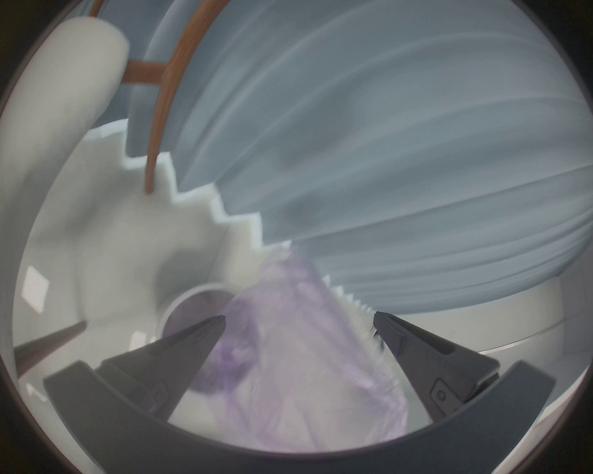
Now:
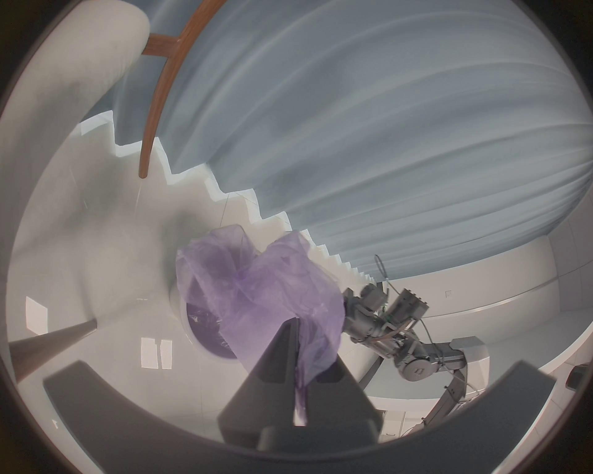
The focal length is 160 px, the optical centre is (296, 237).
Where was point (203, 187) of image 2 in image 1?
[207, 207]
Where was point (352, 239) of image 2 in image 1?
[358, 274]
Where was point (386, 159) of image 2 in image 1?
[400, 202]
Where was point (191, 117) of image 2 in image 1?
[193, 142]
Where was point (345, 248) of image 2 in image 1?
[350, 281]
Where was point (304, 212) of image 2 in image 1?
[308, 244]
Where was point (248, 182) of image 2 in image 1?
[253, 208]
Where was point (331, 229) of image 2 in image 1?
[336, 262]
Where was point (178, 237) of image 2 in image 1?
[174, 257]
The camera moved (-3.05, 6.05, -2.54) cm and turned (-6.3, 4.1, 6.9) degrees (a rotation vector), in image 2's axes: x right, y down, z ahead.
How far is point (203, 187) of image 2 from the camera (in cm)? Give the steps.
Match in image 1: (207, 207)
Lens distortion: too large to triangulate
Depth ~ 50.3 cm
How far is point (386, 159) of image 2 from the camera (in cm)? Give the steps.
Match in image 1: (400, 202)
Lens distortion: too large to triangulate
Depth ~ 37.0 cm
